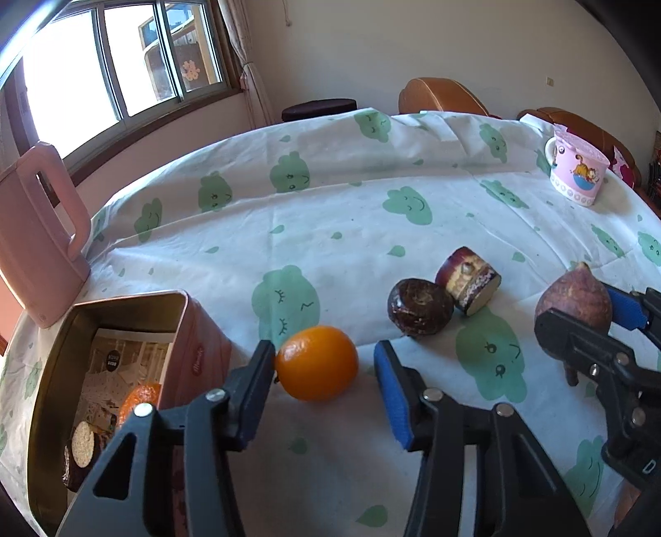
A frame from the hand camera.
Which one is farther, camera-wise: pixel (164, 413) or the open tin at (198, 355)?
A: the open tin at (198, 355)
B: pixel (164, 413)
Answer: A
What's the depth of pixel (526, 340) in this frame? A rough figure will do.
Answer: 5 in
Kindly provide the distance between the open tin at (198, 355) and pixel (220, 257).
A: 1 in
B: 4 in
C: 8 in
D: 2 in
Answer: B
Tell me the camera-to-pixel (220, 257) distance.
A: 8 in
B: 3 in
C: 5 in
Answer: A
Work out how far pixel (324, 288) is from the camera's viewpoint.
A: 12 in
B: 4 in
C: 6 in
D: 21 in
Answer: C
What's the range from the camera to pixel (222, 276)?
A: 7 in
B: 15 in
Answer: A
